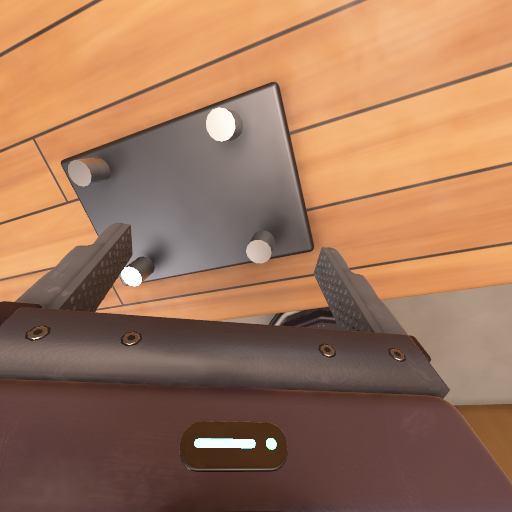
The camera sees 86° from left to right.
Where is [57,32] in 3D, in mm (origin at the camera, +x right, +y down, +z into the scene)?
(-149, -167, 203)

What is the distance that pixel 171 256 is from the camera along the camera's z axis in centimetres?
25.6

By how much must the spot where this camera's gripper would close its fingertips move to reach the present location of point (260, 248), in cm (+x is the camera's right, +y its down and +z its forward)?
(2.0, -0.3, 4.5)

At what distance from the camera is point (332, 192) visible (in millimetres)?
214

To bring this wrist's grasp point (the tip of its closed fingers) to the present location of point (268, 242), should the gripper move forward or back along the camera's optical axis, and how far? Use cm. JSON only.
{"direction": "forward", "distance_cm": 4.6}

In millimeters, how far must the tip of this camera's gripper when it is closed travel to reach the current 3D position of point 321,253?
56

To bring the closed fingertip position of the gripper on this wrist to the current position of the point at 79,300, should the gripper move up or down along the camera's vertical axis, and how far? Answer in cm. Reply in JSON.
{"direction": "down", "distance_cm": 2.0}

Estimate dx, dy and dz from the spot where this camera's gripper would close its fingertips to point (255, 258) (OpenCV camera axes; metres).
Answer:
(0.016, 0.005, 0.049)

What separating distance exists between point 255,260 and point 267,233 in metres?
0.025

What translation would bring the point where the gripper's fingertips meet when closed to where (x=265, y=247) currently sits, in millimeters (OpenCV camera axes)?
(23, -3, 44)

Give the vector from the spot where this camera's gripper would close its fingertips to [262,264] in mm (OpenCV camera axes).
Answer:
(22, 11, 89)

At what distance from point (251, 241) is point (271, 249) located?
0.054 feet

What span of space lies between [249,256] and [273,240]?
0.025 m

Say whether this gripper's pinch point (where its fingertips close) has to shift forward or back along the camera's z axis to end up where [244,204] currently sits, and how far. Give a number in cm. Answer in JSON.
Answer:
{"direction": "forward", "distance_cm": 5.9}

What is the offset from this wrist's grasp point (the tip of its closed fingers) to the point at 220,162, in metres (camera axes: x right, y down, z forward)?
(-0.012, -0.070, 0.049)

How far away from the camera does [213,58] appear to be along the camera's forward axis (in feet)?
0.630

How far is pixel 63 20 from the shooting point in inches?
7.85

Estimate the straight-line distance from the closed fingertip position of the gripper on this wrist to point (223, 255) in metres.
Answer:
0.083

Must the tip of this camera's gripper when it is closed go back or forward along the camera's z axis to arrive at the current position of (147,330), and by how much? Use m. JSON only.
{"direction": "back", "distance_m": 0.094}

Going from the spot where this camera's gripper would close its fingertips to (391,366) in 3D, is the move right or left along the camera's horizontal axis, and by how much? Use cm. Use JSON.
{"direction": "right", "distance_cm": 5.2}
